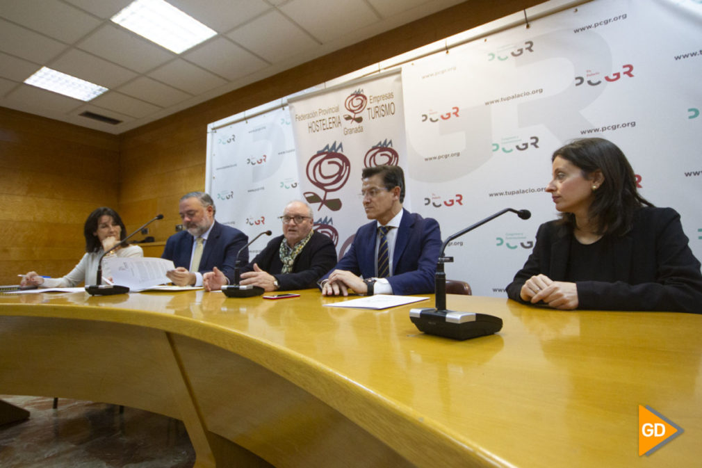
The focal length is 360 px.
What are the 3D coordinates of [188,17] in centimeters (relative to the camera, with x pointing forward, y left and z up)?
(321, 144, 193)

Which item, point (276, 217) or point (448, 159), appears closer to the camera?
point (448, 159)

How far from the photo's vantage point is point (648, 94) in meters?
2.04

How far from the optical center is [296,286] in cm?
201

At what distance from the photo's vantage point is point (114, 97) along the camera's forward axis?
4.70 m

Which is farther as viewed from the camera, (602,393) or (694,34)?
(694,34)

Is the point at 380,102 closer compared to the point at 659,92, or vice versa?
the point at 659,92

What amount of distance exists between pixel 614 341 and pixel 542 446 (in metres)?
0.47

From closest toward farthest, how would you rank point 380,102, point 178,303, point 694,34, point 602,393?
point 602,393
point 178,303
point 694,34
point 380,102

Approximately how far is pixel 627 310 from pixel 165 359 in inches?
53.1

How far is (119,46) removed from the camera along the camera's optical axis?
359 cm

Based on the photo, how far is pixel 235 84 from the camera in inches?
178

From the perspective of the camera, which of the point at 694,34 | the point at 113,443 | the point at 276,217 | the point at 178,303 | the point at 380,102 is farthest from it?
the point at 276,217

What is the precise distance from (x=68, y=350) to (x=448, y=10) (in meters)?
3.69

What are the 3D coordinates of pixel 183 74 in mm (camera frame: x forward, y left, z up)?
(4160, 1925, 1841)

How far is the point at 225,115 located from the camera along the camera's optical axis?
4.78 meters

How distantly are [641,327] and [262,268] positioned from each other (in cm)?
236

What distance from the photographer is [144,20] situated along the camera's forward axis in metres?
3.26

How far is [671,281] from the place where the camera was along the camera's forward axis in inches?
43.7

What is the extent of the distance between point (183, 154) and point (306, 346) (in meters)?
5.36

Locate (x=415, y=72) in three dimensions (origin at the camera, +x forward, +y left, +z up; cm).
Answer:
(275, -49, 123)

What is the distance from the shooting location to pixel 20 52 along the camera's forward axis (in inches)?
145

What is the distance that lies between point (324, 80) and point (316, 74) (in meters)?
0.14
